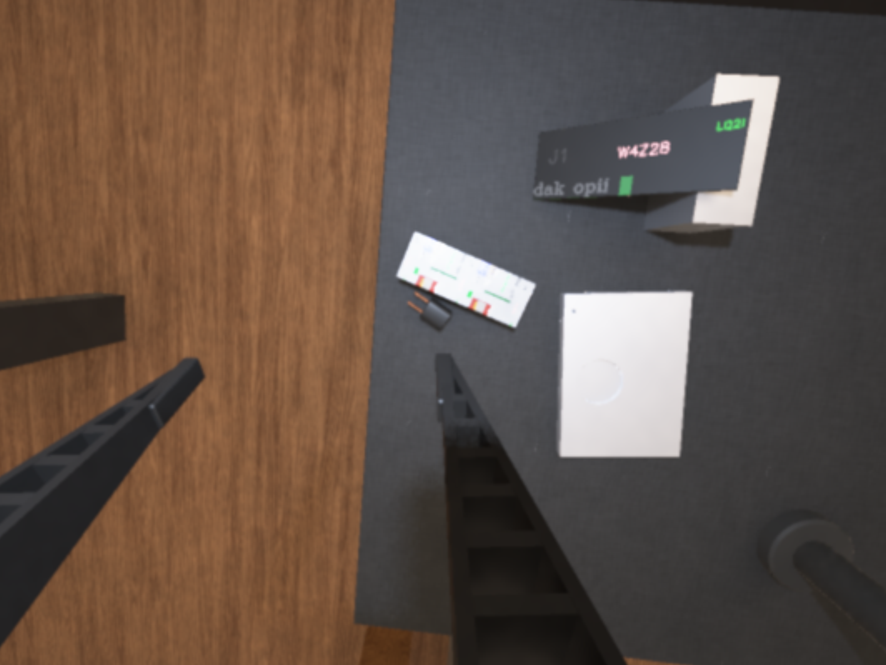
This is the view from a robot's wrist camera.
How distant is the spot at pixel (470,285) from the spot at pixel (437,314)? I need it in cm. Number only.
4.8
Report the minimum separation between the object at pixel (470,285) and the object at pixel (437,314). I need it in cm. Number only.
0.8
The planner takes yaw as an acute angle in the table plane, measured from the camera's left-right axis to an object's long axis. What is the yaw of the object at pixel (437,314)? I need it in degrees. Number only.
35
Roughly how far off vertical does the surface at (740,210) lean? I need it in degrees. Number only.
90
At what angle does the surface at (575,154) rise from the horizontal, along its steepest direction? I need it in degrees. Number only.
35
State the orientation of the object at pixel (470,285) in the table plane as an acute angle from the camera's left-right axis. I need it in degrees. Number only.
24
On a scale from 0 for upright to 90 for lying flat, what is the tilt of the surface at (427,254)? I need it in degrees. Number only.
90
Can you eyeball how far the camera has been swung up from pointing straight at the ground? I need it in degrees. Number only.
11
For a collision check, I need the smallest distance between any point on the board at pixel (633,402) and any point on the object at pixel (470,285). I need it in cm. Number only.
3.6
